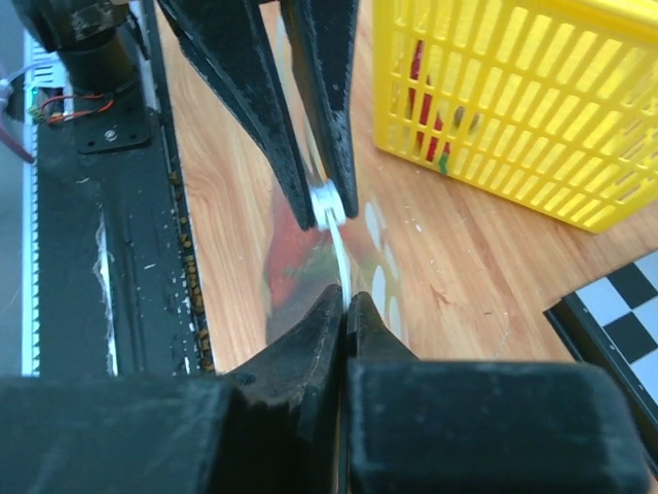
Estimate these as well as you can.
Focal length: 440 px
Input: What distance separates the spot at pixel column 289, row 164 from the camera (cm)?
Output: 12.8cm
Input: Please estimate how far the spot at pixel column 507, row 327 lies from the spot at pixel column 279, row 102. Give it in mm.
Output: 338mm
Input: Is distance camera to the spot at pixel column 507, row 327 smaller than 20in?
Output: yep
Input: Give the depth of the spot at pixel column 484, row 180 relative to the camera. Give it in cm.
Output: 43.1cm
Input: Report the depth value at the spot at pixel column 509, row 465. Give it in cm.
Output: 2.8cm
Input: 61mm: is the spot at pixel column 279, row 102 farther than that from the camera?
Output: yep
